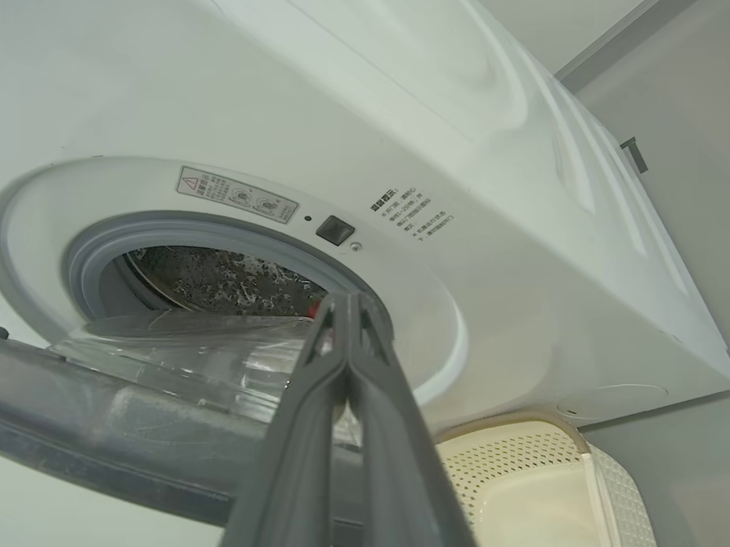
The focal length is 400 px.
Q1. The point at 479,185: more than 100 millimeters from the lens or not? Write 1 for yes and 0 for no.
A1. 1

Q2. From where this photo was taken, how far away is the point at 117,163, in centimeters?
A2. That's 25.1 centimeters.

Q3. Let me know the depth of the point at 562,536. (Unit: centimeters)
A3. Roughly 46.6 centimeters from the viewpoint.

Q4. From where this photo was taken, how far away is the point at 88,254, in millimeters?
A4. Its depth is about 324 millimeters.

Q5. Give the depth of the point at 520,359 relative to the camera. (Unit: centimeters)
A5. Approximately 34.4 centimeters.

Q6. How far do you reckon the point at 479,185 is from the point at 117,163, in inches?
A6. The distance is about 8.9 inches.

